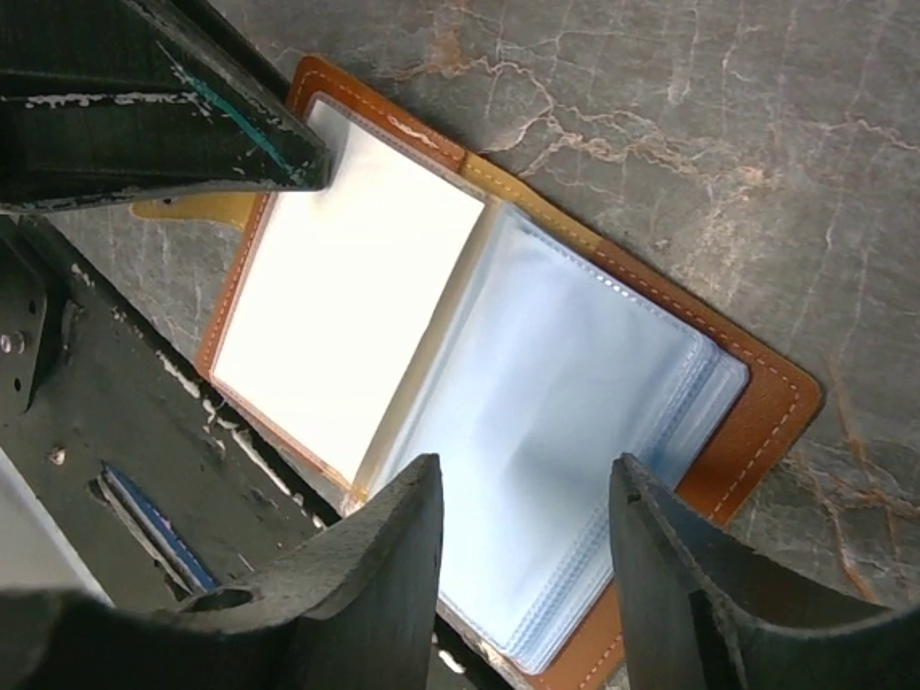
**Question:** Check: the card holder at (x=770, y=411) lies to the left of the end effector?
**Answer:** nope

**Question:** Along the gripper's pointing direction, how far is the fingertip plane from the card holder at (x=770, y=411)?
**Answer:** 0.2 inches

